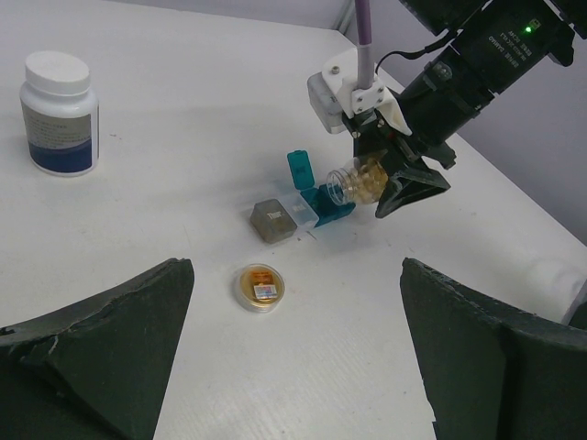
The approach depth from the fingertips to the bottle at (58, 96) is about 14.5cm.
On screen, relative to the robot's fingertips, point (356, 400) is lower.
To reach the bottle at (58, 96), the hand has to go left.
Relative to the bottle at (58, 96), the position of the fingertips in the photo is lower.
